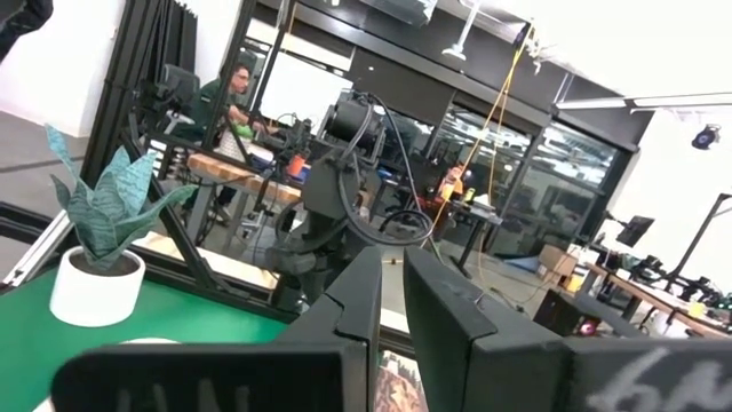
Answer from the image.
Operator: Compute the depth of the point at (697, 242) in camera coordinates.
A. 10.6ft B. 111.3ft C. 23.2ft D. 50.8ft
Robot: A. 10.6ft
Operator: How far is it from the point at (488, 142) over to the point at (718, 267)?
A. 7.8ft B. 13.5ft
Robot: A. 7.8ft
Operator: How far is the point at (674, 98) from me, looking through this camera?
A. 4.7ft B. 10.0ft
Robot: B. 10.0ft
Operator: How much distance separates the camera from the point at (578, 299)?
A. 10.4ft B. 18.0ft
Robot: A. 10.4ft
